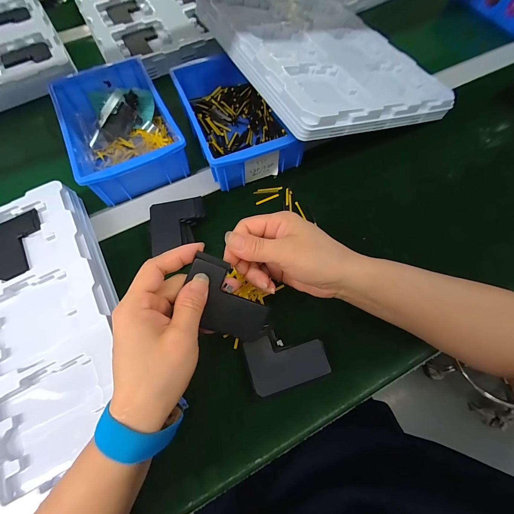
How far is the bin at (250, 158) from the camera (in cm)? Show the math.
Edges: (212, 56), (264, 177)
Actual span ~ 18.9 cm
Span in the image = sqrt((264 - 212)**2 + (177 - 56)**2) = 132 px
Focal length ~ 270 px
Distance from the camera = focal length * actual span / span in the image = 270 * 18.9 / 132 = 38.7 cm
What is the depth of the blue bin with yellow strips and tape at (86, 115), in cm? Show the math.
Edges: (97, 67), (142, 194)
Actual span ~ 19.2 cm
Span in the image = sqrt((142 - 97)**2 + (194 - 67)**2) = 135 px
Distance from the camera = focal length * actual span / span in the image = 270 * 19.2 / 135 = 38.4 cm
